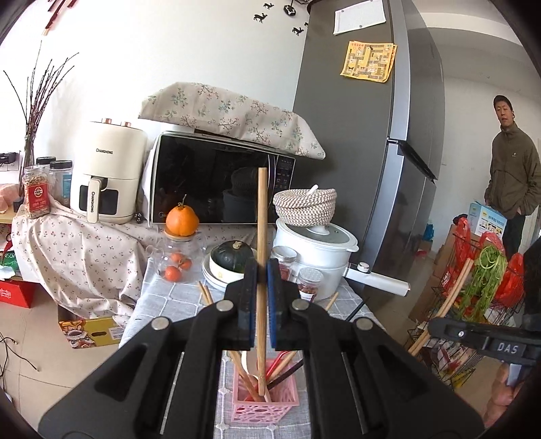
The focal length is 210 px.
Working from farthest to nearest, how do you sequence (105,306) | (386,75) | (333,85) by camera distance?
(333,85), (386,75), (105,306)

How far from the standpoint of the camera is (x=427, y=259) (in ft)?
6.432

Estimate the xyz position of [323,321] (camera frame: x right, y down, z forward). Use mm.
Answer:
(23, 40, 67)

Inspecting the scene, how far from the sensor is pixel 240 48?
74.1cm

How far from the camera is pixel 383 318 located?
0.888 meters

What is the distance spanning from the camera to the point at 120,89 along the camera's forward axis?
1.831ft

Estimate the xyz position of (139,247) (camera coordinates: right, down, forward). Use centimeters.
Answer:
(-34.4, 9.9, 50.9)

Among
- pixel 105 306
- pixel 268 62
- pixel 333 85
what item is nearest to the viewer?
pixel 105 306

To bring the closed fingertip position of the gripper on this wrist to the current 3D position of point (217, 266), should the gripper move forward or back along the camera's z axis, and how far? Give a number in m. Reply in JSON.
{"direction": "forward", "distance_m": 0.344}

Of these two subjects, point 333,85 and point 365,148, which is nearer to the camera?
point 365,148

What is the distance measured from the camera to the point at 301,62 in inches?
35.35

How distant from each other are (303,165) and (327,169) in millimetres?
138

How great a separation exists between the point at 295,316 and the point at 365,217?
673 millimetres

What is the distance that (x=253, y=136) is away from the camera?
571mm

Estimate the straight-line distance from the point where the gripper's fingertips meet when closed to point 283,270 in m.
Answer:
0.347

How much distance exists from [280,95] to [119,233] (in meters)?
0.922

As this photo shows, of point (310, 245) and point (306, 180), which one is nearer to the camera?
point (310, 245)

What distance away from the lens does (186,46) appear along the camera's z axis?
624 mm

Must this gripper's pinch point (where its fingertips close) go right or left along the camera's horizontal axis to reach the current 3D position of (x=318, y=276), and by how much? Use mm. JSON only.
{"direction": "right", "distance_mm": 126}

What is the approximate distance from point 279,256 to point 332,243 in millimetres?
144

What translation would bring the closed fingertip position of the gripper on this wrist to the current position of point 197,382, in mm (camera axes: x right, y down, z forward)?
(-17, 12, -90)

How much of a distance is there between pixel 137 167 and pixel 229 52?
0.660 m

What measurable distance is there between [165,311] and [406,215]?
0.872 m

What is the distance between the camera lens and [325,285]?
493 millimetres

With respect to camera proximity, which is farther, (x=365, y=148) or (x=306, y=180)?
(x=306, y=180)

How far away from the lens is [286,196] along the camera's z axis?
520 mm

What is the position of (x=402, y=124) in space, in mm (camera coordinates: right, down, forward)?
(458, -286, 514)
